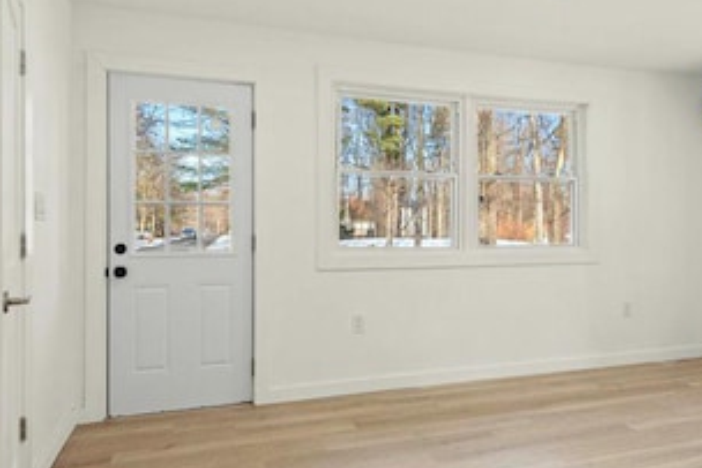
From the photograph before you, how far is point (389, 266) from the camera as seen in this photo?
168 inches

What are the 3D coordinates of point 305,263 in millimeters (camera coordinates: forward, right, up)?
(4133, -269, -192)

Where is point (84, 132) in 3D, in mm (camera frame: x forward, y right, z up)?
(3755, -1493, 585)

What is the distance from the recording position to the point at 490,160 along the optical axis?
15.1ft

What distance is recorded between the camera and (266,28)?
13.2 feet

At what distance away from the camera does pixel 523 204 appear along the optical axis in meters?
4.70

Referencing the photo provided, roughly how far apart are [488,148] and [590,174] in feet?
2.86

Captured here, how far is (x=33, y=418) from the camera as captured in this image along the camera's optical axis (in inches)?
111

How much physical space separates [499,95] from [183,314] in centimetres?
266

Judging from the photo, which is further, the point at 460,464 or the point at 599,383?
the point at 599,383

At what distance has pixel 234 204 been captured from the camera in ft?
13.3

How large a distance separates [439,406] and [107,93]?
2734 millimetres

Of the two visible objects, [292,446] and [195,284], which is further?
[195,284]

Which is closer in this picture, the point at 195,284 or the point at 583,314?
the point at 195,284

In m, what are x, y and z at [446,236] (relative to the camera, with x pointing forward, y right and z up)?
(4.52, 0.72, -0.01)

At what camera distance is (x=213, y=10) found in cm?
378

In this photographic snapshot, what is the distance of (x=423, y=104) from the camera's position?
4473 mm

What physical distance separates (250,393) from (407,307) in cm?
116

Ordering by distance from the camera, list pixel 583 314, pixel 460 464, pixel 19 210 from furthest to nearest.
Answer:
pixel 583 314 → pixel 460 464 → pixel 19 210

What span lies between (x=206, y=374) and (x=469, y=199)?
214cm

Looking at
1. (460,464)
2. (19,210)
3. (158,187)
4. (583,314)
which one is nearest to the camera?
(19,210)

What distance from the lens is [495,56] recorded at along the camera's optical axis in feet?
14.7

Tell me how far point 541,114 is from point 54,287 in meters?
3.52
